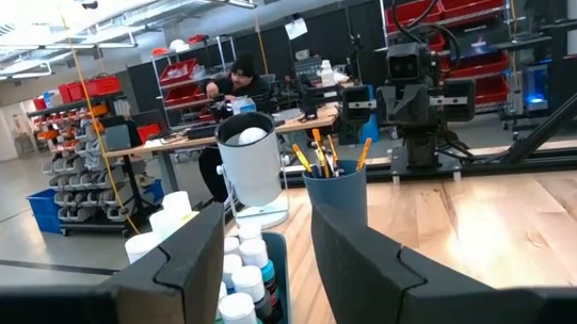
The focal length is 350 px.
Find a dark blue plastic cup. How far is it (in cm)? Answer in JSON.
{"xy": [338, 192], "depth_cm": 44.4}
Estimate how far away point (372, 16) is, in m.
4.13
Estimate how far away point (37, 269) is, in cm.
272.5
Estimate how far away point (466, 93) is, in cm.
49.4
